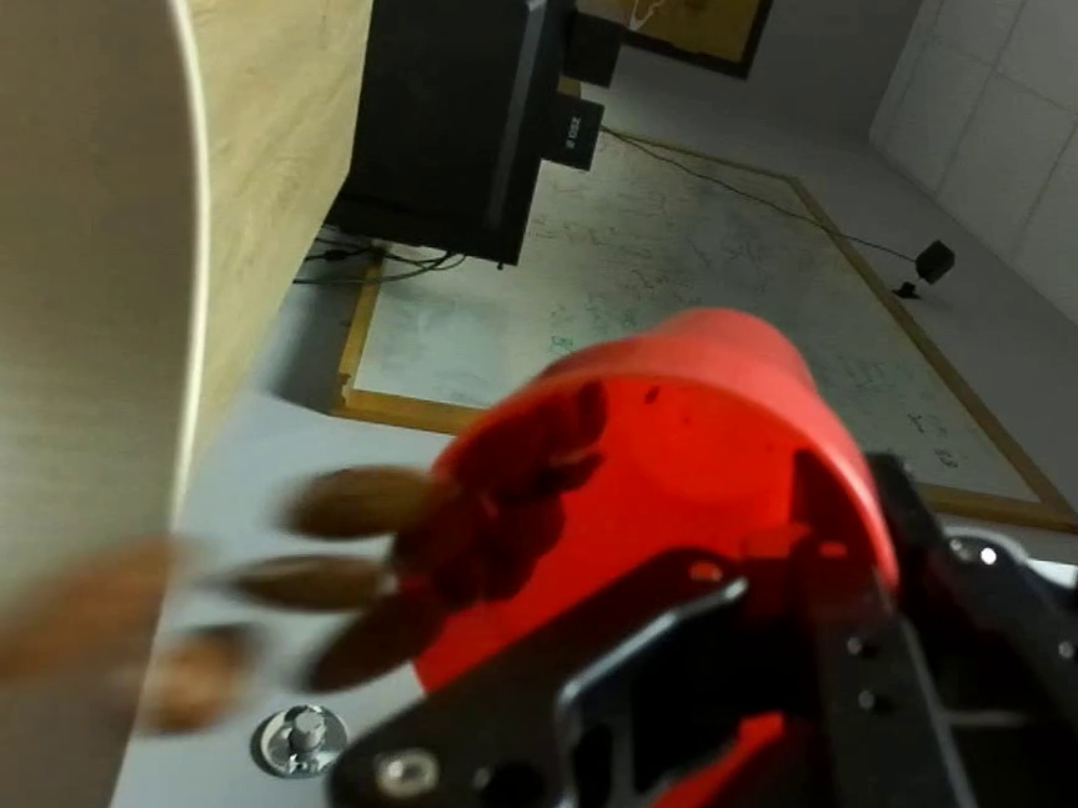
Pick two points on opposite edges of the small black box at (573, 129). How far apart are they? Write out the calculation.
Real size ~ 8.2 cm
Opposite edges: (564, 165), (581, 98)
Size in the image = sqrt((581 - 564)**2 + (165 - 98)**2) = 69 px
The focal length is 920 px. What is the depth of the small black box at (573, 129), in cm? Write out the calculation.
Distance from the camera = focal length * real size / size in the image = 920 * 8.2 / 69 = 109.3 cm
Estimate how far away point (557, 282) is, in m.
1.365
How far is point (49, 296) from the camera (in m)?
0.127
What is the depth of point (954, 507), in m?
1.191
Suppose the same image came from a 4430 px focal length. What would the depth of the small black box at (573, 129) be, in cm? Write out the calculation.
Distance from the camera = focal length * real size / size in the image = 4430 * 8.2 / 69 = 526.5 cm
